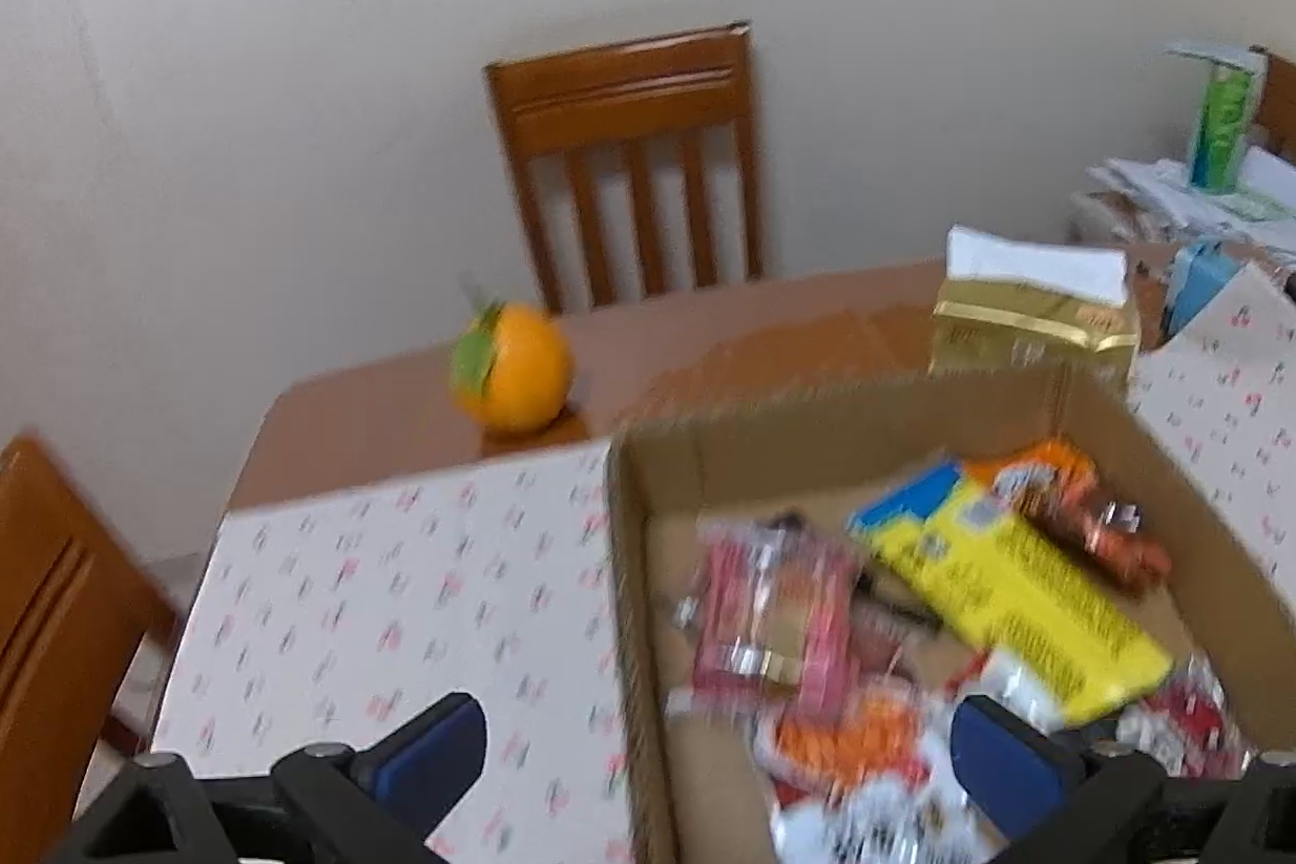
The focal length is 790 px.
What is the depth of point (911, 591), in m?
0.358
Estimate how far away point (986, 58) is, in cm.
109.6
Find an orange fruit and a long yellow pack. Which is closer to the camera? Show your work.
Orange fruit: pixel (515, 364), depth ≈ 46.3 cm
Long yellow pack: pixel (999, 583), depth ≈ 33.1 cm
Compare the depths: 33.1 < 46.3
Closer to the camera: long yellow pack
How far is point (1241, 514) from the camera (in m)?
0.386
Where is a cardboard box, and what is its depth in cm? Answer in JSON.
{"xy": [818, 455], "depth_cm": 40.1}
